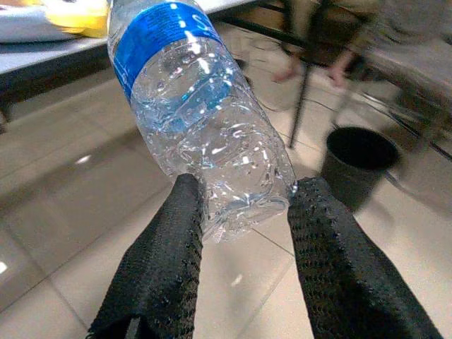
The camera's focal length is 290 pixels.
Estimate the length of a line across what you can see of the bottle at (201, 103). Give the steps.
True span: about 5.0 cm
Edges: (143, 138), (244, 78)
Apparent span = sqrt((244 - 143)^2 + (138 - 78)^2) = 117 px
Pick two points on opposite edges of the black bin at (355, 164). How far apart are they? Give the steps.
True span: about 19.9 cm
Edges: (327, 142), (377, 181)
Apparent span = sqrt((377 - 327)^2 + (181 - 142)^2) = 63 px
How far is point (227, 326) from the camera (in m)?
0.75
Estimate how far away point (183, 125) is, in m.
0.11
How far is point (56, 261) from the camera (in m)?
0.86
